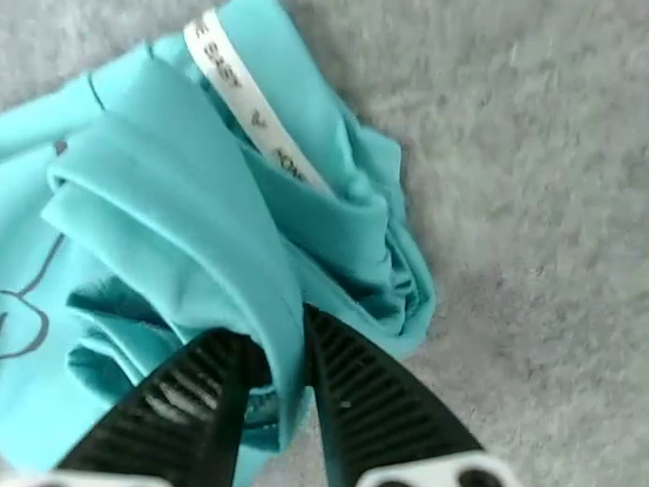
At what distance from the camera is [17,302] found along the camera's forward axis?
6.26 inches

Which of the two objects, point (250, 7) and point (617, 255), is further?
point (617, 255)

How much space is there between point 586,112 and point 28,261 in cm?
17.2

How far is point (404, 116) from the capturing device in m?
0.16

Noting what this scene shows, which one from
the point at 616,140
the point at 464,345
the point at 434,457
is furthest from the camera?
the point at 464,345

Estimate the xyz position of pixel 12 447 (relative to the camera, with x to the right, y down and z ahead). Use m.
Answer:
(-0.104, 0.068, 0.176)

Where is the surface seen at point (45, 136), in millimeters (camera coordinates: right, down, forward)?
(-78, -30, 147)

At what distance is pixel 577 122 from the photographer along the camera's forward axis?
16.5cm

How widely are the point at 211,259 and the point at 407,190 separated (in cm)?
8.1

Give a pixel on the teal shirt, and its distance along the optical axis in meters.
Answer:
[167,177], 0.111 meters

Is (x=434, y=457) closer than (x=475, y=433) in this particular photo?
Yes

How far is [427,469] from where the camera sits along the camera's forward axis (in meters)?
0.08

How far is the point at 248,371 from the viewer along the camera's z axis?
0.11 metres

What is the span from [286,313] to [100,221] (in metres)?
0.04

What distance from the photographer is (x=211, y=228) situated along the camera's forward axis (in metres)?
0.11

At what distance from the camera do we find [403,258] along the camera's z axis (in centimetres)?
15.7

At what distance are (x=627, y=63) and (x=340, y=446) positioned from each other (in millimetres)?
141

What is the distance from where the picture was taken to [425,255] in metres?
0.18
